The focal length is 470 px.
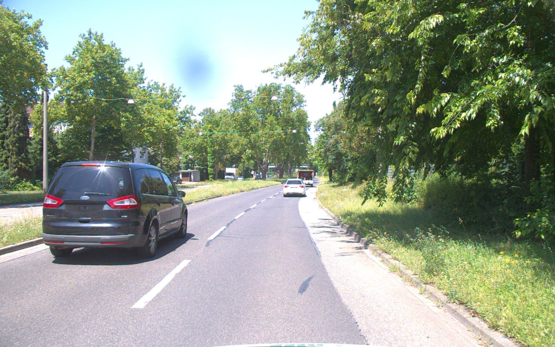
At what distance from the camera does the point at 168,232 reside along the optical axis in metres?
9.93

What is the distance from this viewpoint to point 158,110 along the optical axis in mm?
59476

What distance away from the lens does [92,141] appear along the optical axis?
44127 mm

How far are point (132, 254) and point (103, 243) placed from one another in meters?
0.64

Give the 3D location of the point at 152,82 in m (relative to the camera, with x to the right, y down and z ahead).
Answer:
(-15.50, -10.01, 55.80)

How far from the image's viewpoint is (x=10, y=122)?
54.3 metres

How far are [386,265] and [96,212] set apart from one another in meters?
5.00

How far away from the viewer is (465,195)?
1281cm

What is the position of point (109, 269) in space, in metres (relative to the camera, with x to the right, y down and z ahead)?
(-2.82, 1.54, 7.66)

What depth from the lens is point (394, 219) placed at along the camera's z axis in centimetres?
1353

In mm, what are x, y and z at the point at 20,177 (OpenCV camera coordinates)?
(-30882, 787, 55115)

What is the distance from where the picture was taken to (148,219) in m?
8.28

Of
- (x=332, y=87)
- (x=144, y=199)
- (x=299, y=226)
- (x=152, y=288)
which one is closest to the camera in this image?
(x=152, y=288)

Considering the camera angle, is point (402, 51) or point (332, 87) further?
point (332, 87)

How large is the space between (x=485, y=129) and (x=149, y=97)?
165 ft

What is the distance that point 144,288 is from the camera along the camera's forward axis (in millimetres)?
6332

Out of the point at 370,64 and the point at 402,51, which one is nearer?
the point at 402,51

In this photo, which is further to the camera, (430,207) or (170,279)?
(430,207)

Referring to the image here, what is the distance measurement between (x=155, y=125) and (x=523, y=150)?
43656 mm

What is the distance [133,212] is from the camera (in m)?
7.53

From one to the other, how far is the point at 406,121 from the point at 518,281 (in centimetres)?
415

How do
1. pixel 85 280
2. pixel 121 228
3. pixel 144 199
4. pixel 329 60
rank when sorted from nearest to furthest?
pixel 85 280 < pixel 121 228 < pixel 144 199 < pixel 329 60

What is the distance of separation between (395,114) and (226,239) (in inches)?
198
